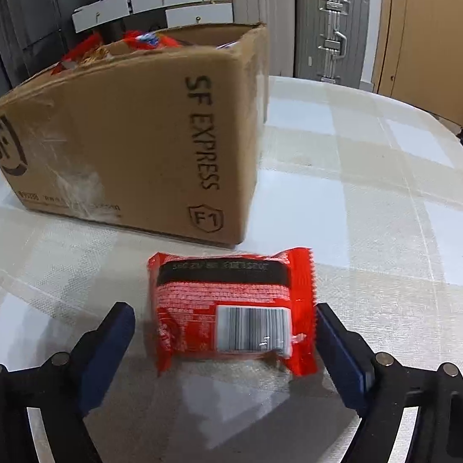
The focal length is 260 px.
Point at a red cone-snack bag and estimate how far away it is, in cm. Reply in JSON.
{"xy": [249, 306], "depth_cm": 9.8}
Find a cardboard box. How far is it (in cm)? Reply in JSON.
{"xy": [147, 139], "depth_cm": 9.8}
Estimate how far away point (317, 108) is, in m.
0.25
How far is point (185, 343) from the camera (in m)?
0.10
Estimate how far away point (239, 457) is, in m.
0.08
